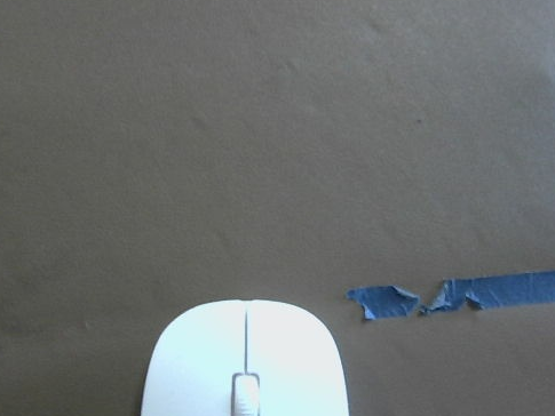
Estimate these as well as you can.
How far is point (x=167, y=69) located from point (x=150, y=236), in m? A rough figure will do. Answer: ~0.05 m
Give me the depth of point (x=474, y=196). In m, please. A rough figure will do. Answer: ~0.17 m
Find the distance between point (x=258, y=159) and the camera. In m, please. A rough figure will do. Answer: ~0.17 m
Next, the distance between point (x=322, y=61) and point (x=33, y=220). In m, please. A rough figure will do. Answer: ~0.11 m
